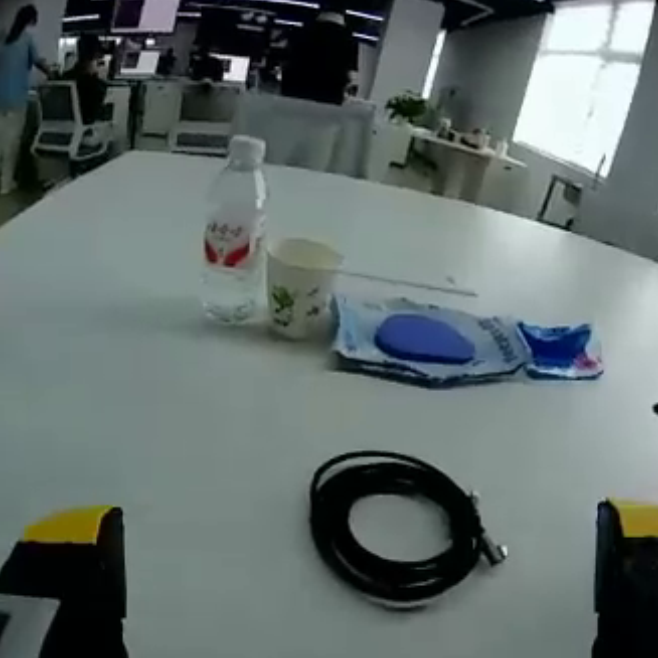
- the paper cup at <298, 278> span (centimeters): 9.8
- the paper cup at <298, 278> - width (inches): 2.3
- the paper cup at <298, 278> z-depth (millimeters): 365
